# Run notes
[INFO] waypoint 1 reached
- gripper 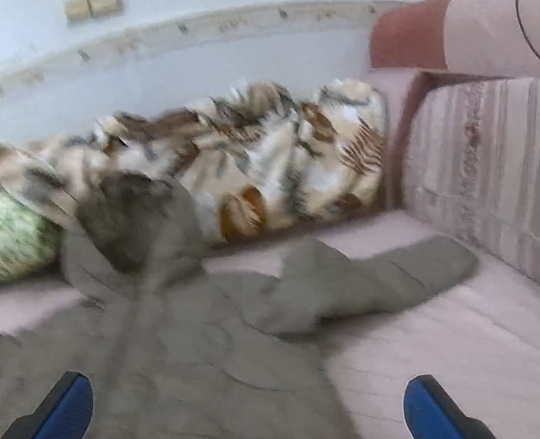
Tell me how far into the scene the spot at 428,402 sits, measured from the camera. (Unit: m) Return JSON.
{"estimate_m": 0.090}
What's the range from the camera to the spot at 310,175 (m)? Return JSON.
{"estimate_m": 0.874}
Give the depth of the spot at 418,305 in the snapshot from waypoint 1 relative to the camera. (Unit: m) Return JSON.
{"estimate_m": 0.542}
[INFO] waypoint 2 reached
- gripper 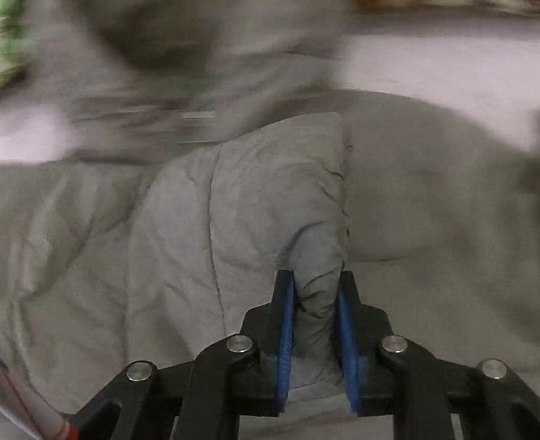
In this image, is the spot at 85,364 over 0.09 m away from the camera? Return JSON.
{"estimate": true}
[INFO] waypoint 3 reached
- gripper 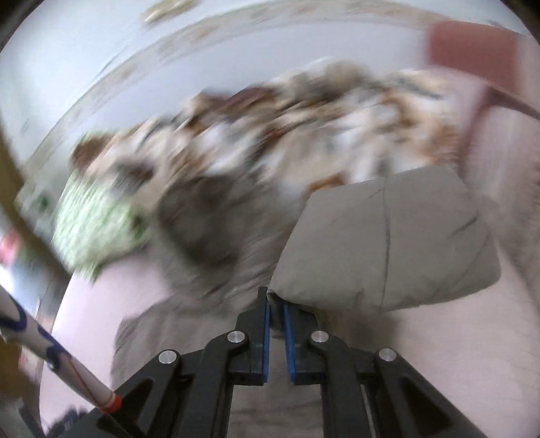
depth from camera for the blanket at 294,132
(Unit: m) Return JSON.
{"estimate_m": 0.476}
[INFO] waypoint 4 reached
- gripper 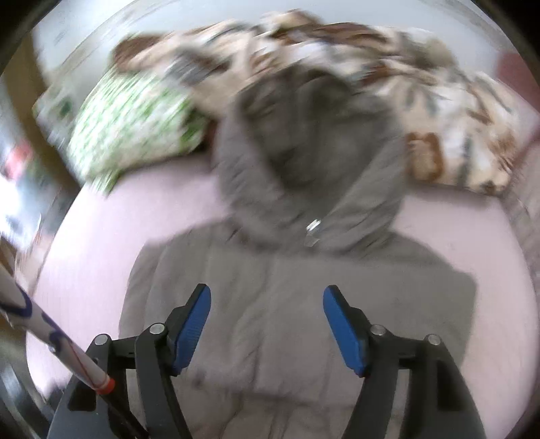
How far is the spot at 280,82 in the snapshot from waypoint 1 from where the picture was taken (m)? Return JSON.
{"estimate_m": 1.104}
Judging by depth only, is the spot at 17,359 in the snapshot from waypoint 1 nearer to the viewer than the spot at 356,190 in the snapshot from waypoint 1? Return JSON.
{"estimate": true}
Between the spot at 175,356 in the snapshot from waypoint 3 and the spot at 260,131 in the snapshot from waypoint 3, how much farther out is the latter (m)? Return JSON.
{"estimate_m": 0.419}
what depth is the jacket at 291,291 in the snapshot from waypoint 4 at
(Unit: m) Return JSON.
{"estimate_m": 0.256}
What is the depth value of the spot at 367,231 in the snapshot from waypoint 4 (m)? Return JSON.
{"estimate_m": 0.260}
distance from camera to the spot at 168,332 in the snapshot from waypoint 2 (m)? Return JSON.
{"estimate_m": 0.190}
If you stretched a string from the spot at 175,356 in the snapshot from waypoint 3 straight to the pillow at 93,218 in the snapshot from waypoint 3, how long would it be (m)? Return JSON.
{"estimate_m": 0.594}
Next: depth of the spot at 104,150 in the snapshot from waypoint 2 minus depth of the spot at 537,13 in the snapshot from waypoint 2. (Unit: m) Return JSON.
{"estimate_m": -0.041}
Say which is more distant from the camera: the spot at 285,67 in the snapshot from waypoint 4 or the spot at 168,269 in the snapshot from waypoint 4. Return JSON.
{"estimate": "spot at 168,269 in the snapshot from waypoint 4"}
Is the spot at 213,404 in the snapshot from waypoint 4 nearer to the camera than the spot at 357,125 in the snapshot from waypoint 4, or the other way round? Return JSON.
{"estimate": "spot at 213,404 in the snapshot from waypoint 4"}
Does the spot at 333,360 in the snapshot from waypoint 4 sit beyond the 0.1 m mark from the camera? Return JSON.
{"estimate": true}
